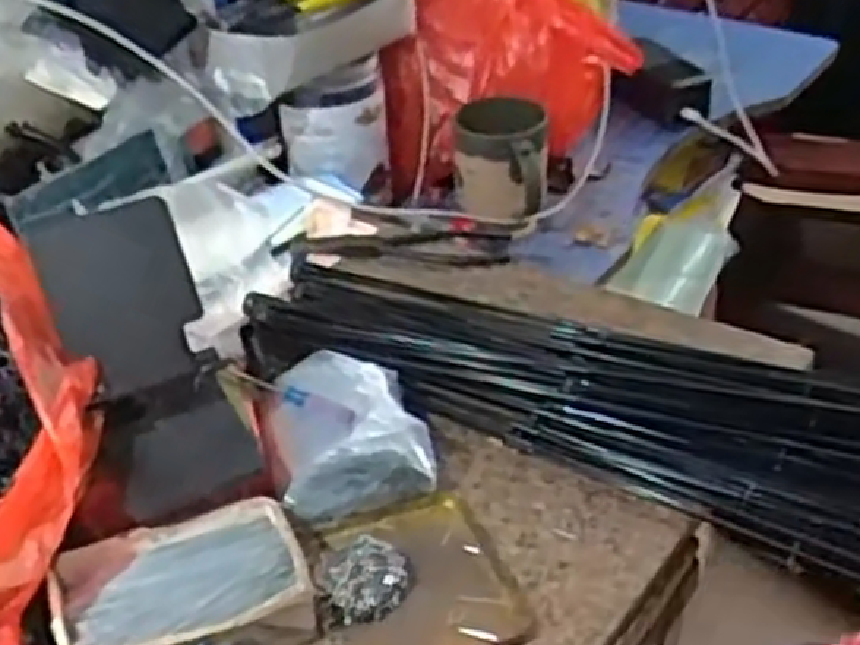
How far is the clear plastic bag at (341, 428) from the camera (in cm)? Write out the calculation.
Edge pixels: (322, 350), (368, 512)
Real size ~ 10.2 cm
Size in pixels = sqrt((368 - 322)**2 + (512 - 350)**2) = 168 px
Focal length ~ 1090 px
Distance from the camera = focal length * real size / size in pixels = 1090 * 10.2 / 168 = 66.2 cm
